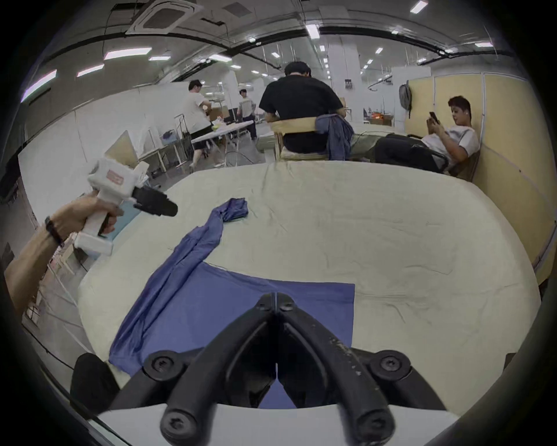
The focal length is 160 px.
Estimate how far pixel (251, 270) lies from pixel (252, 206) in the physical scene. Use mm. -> A string stretched from pixel (252, 206) to pixel (251, 270) would measure 268 mm.
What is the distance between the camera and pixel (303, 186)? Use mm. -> From where the picture was taken, pixel (303, 186) is about 623 mm away.
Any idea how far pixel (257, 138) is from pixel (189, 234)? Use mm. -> The segment joining pixel (257, 138) and pixel (189, 234) has a length of 1805 mm.
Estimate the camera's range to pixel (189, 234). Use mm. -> Looking through the camera, pixel (189, 234) is about 489 mm away.
